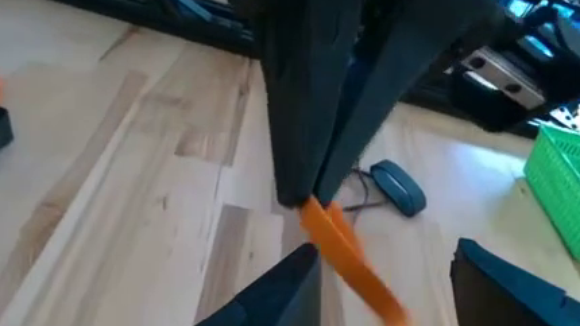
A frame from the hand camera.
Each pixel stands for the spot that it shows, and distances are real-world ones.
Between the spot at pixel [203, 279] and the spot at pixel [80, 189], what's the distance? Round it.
0.10 meters

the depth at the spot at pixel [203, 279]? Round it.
0.27 meters

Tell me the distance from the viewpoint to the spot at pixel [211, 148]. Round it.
0.36 meters

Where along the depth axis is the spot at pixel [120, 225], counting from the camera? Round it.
0.28 meters

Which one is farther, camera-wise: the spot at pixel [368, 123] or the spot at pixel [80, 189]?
the spot at pixel [80, 189]

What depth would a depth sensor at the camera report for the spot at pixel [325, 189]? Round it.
0.11 meters

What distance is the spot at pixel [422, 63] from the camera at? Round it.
0.12 meters

